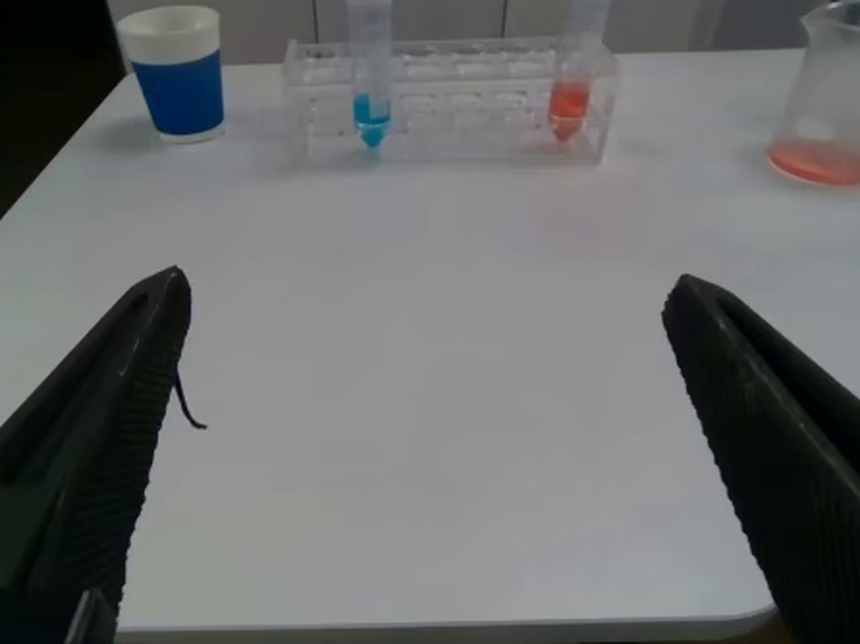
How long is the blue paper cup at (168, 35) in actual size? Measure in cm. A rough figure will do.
Approx. 11 cm
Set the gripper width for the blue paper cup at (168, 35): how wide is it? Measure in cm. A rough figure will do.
Approx. 6 cm
